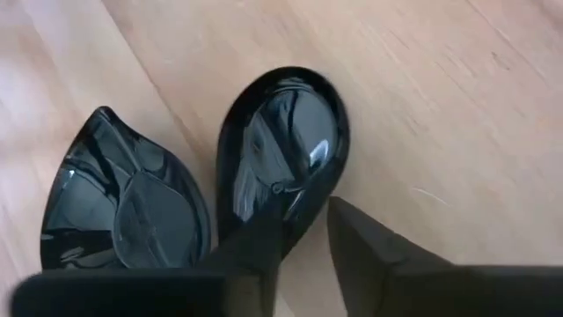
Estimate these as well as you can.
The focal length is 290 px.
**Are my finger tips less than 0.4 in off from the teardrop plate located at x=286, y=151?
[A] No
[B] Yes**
A

